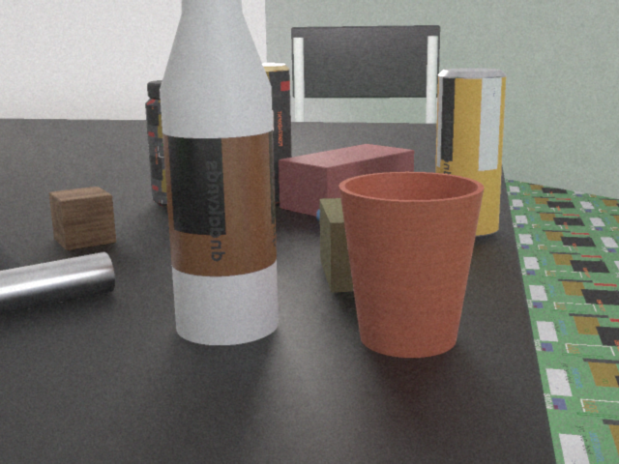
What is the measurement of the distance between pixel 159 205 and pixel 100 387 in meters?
0.392

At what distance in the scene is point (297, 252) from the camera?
0.585 meters

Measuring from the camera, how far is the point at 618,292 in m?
2.448

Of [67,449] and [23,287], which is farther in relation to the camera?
[23,287]

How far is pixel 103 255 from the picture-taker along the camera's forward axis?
1.631 ft

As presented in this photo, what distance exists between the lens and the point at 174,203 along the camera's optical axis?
1.339 feet

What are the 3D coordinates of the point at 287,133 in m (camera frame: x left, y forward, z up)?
(0.021, 0.724, 0.094)

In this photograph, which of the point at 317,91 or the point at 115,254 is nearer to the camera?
the point at 115,254

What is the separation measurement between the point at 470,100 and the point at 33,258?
357 millimetres

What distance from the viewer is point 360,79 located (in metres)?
2.163

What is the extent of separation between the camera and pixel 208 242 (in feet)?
1.323

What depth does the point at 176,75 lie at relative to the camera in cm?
38.9

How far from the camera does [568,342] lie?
81.63 inches

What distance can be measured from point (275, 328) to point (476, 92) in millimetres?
259

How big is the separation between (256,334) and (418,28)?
1824 mm

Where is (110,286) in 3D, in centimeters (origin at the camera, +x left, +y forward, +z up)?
(13.0, 49.6, -3.6)

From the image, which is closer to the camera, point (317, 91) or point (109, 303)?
point (109, 303)
